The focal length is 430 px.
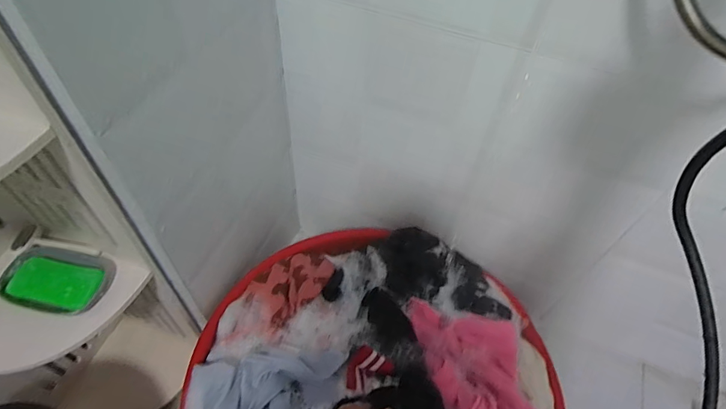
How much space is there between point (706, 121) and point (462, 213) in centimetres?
37.0

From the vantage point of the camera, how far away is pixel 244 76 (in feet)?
1.987

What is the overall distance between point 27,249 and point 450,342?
0.633 m

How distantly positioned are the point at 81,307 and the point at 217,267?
0.217 meters

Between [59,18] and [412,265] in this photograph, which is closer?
[59,18]

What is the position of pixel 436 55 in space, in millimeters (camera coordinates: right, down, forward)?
(97, -199, 588)

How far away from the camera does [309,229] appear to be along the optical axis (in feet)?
3.326

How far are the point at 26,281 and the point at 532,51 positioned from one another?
0.685 m

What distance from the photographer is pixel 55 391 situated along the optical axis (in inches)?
30.47

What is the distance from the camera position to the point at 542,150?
0.624 metres

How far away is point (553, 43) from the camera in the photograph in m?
0.511

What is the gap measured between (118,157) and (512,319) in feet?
2.039

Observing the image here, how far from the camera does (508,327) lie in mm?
692

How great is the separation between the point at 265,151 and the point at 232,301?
0.859 ft

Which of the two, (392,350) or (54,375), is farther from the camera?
(54,375)

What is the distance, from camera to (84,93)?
37.0 cm

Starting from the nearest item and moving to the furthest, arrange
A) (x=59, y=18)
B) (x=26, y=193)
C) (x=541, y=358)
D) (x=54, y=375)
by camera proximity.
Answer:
(x=59, y=18) < (x=26, y=193) < (x=541, y=358) < (x=54, y=375)

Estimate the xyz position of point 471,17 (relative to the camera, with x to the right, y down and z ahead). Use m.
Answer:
(0.129, -0.222, 0.527)

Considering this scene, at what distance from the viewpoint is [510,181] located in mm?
694

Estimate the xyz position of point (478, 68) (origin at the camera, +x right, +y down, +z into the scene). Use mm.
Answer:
(150, -176, 572)

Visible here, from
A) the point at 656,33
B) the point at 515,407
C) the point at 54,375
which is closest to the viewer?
the point at 656,33

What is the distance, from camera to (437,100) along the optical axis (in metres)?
0.639

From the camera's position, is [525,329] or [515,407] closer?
[515,407]
